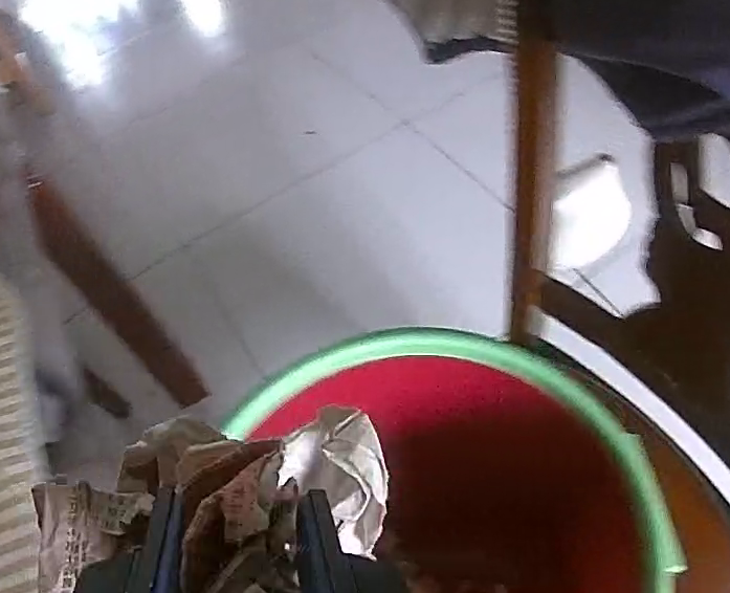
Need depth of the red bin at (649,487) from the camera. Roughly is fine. 28 cm
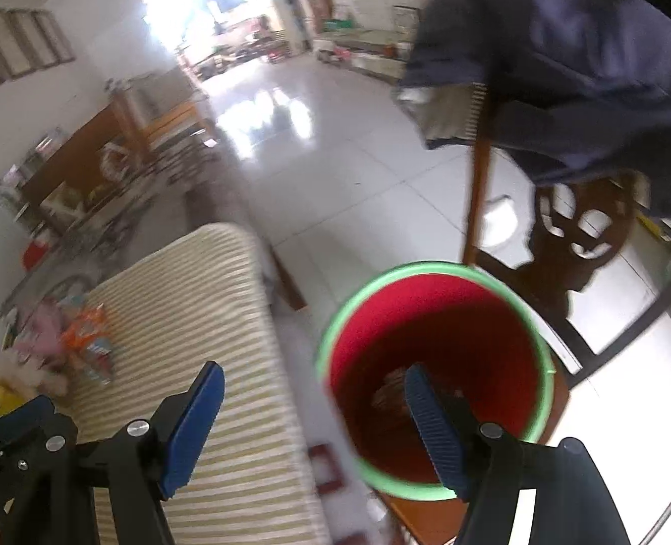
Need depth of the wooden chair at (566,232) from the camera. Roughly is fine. 36 cm
